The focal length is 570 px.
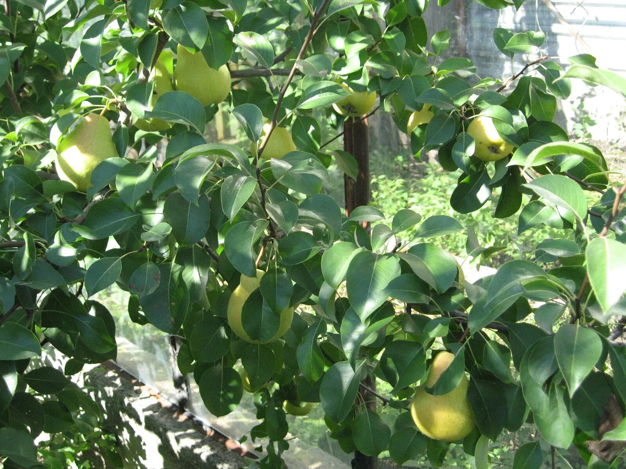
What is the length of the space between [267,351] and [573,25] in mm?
848

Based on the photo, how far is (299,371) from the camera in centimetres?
109

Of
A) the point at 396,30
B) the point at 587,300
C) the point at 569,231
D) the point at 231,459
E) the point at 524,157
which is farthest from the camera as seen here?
the point at 231,459

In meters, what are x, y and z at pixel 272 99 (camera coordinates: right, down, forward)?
(-0.07, -0.24, 1.02)

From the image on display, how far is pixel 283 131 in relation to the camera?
1.04 m

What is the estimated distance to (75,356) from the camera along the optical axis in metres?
0.87

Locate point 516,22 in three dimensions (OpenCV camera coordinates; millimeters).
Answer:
(422, -439, 1189)

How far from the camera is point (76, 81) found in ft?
3.77

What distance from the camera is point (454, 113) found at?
88 cm

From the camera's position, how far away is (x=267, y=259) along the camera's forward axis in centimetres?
83

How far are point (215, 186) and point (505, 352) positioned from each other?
40 centimetres

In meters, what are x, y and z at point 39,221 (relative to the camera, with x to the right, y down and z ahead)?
(-0.40, -0.02, 0.85)

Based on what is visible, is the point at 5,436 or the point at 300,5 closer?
the point at 5,436

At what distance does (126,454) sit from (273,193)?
6.18ft

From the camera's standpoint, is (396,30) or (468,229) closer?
(468,229)

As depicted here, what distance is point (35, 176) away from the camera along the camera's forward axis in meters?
0.84

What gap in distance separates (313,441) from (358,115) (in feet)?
3.42

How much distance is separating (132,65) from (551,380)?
2.52 feet

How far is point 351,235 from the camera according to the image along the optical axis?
28.9 inches

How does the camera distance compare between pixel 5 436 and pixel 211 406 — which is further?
pixel 211 406

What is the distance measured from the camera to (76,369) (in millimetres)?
1115

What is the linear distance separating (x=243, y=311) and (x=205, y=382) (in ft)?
1.13

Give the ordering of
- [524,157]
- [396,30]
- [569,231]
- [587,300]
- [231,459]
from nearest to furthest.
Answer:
[587,300] < [524,157] < [396,30] < [569,231] < [231,459]
